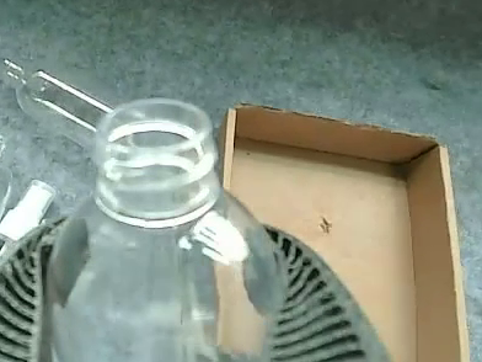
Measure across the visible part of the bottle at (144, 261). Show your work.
Physical size ≈ 4.3 cm
Edge pixels: (49, 261), (276, 261)
Size in the image = 276 - 49 = 227 px
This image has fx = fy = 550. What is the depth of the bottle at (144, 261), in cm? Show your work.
Depth = focal length × physical size / size in the image = 550 × 4.3 / 227 = 10.4 cm
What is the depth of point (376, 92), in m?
0.44
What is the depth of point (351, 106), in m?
0.43
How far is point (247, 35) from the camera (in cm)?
44.9
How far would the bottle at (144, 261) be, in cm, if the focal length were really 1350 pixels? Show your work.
Depth = focal length × physical size / size in the image = 1350 × 4.3 / 227 = 25.6 cm
